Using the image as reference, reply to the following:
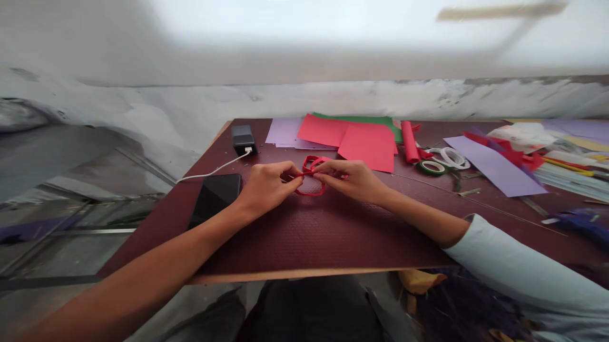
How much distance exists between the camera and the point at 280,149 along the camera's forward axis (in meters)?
0.43

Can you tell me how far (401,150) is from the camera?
1.439 ft

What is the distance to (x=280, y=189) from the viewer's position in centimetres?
22.2

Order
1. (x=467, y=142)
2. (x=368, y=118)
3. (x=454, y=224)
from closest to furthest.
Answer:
(x=454, y=224)
(x=467, y=142)
(x=368, y=118)

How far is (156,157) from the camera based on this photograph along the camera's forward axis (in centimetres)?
80.1

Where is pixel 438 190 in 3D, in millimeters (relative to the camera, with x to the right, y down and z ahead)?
(307, 59, 328)

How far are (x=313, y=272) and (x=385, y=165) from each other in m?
0.33

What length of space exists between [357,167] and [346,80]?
19.39 inches

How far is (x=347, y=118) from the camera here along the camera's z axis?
0.60m

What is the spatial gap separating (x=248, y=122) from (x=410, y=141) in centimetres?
55.1

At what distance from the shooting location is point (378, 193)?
22.6cm

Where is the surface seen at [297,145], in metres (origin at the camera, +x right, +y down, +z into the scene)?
(-0.012, -0.101, 0.443)

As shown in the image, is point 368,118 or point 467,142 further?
point 368,118

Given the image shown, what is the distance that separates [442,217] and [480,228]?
44mm

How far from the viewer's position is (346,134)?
46.0 centimetres

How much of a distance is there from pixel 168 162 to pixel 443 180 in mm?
1213

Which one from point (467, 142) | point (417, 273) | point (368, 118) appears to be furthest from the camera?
point (417, 273)

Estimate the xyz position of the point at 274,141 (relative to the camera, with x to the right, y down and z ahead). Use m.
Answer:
(-0.083, -0.124, 0.462)

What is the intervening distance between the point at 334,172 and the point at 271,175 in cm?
14.0

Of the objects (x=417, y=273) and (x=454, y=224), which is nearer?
(x=454, y=224)

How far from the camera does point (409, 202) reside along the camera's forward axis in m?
0.22

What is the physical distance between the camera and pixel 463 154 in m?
0.42
